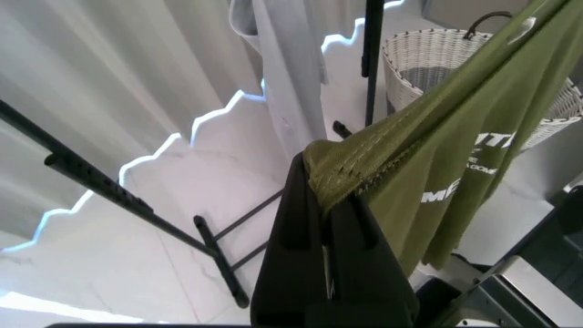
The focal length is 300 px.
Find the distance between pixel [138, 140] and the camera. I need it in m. roughly 1.33 metres
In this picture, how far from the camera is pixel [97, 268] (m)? roughly 1.19 metres
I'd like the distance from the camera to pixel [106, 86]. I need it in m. roughly 1.09 metres
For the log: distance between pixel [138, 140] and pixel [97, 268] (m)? roughly 0.55 metres
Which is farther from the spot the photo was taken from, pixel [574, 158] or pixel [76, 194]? pixel [76, 194]
